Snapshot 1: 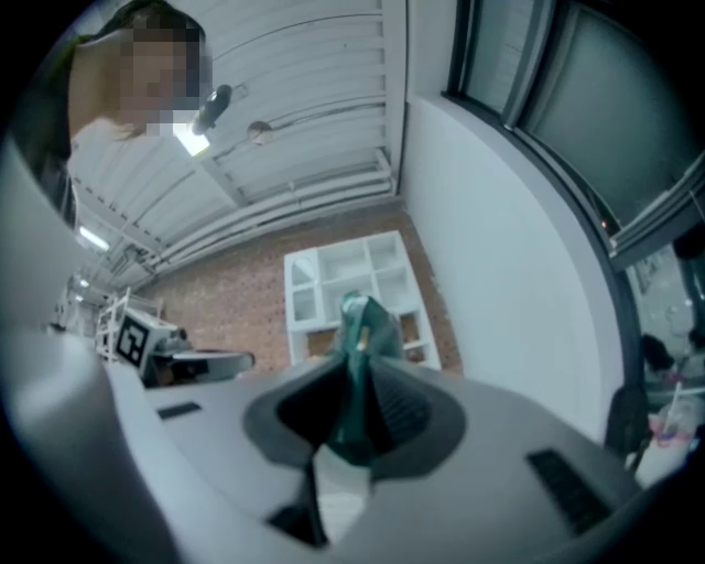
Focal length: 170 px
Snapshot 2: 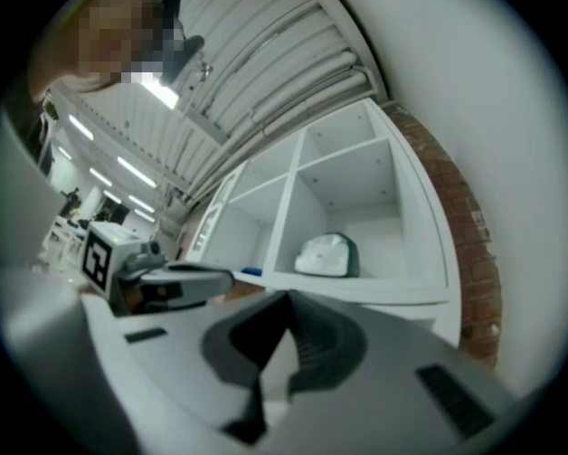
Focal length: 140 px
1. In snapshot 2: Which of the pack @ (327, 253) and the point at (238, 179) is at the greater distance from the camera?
The point at (238, 179)
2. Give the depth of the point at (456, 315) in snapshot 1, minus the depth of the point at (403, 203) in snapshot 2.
0.99 meters
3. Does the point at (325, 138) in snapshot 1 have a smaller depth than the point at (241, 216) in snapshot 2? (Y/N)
N
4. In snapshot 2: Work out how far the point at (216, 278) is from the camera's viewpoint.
0.14 meters
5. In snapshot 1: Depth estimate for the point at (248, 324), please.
1.52 meters
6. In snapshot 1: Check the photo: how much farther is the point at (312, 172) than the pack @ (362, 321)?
1.56 meters
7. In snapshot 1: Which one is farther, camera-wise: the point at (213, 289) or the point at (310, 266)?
The point at (213, 289)
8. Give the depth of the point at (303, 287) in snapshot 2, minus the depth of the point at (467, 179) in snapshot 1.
-0.53 meters
